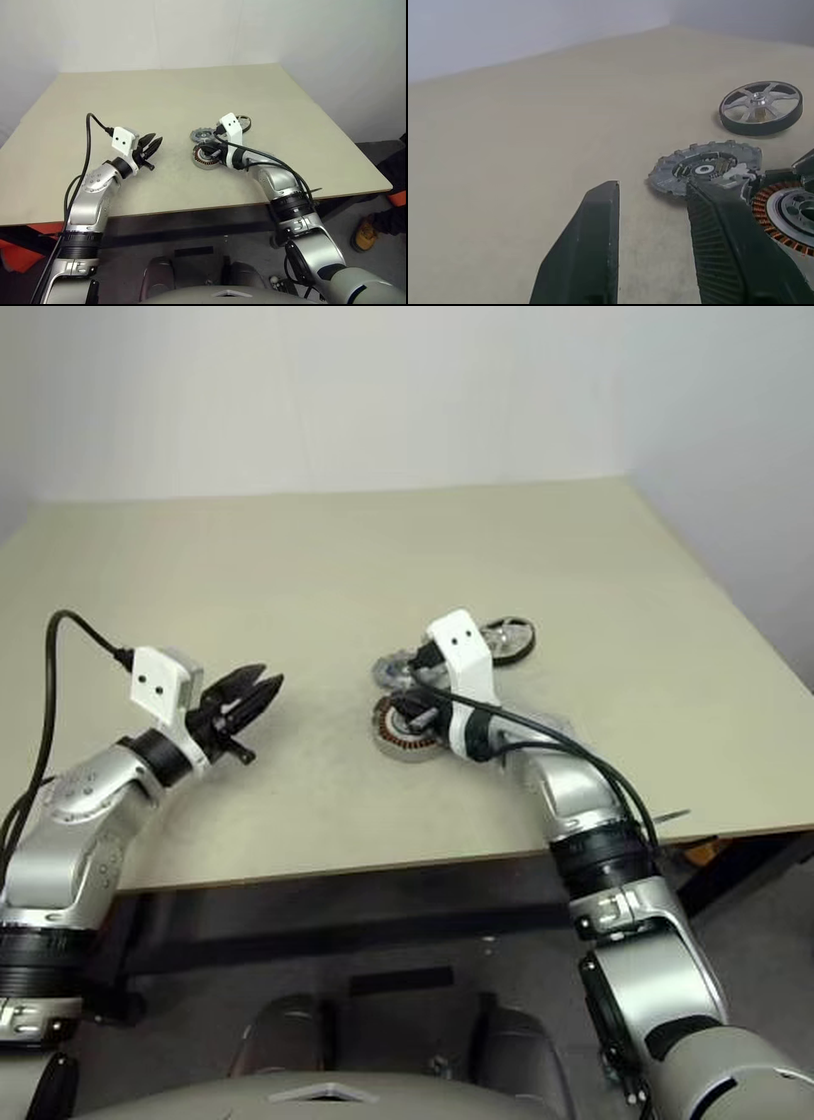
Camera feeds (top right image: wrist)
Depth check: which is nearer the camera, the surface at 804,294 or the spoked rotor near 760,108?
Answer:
The surface at 804,294
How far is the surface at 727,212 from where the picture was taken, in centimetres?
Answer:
7.3 cm
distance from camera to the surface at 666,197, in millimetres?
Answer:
239 mm
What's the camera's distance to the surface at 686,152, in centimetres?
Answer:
27.3 cm
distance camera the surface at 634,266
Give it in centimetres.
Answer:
18.1 cm
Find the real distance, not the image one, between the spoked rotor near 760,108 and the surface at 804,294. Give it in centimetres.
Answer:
30.7 cm
